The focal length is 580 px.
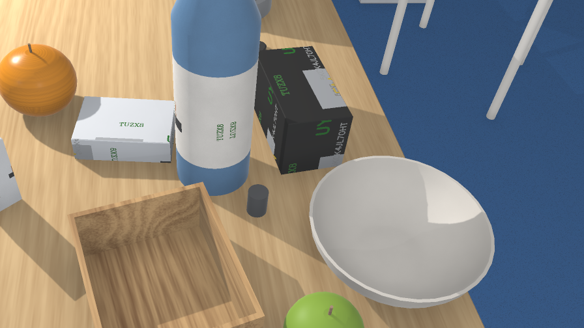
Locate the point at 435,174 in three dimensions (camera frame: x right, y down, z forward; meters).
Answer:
(0.143, 0.011, 0.581)

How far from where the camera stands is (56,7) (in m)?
0.806

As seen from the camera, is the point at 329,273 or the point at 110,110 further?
the point at 110,110

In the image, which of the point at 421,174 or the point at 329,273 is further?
the point at 421,174

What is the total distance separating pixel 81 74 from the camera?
2.324 ft

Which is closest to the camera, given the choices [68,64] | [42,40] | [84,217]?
[84,217]

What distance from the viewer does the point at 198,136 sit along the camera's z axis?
1.763 ft

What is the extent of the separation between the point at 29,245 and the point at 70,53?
0.990ft

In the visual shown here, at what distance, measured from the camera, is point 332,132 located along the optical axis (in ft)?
1.974

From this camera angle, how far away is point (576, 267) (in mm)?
1468

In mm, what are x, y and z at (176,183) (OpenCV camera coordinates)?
(-119, 21, 600)

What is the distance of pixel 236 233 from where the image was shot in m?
0.563

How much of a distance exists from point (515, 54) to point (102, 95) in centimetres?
135.9

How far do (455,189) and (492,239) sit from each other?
0.068 meters

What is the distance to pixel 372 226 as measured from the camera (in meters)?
0.583

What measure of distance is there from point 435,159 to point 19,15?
121.9 cm

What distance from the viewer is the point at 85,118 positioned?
24.07 inches
